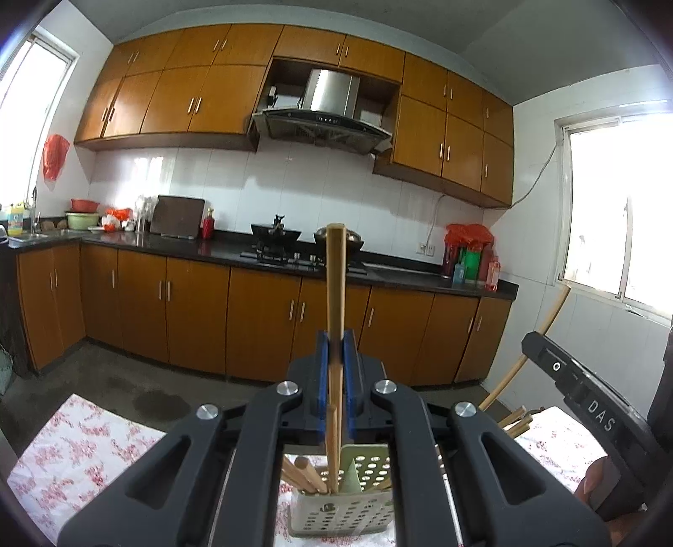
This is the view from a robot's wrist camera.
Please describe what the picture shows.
The picture shows a black gripper holding an upright wooden stick above a perforated basket, with brown cabinets, a dark countertop and a range hood in the background.
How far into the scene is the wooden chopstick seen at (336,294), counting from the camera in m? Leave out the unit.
0.10
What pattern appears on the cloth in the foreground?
The cloth bears a reddish-pink floral pattern on a white background.
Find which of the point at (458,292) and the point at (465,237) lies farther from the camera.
point at (465,237)
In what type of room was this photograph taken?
A kitchen
